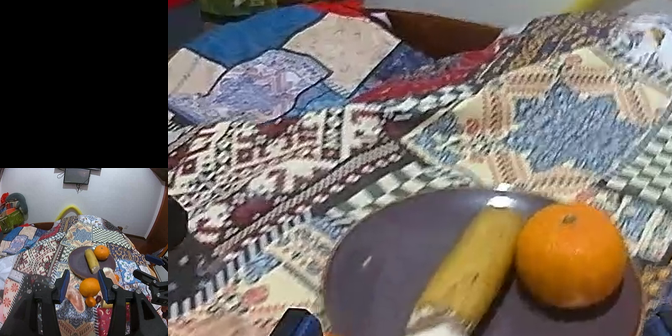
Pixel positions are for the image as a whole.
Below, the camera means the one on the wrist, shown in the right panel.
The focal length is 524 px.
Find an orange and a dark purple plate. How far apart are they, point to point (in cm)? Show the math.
Orange: pixel (569, 254), depth ≈ 28.7 cm
Dark purple plate: pixel (394, 271), depth ≈ 32.3 cm
Offset in the image plane ≈ 10.5 cm
Depth offset = 32.3 − 28.7 = 3.6 cm
Total distance = √(offset in the image plane² + depth offset²) = √(10.5² + 3.6²) = 11.1 cm
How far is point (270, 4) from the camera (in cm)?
140.7
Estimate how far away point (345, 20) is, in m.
1.03
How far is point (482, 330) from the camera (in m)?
0.29
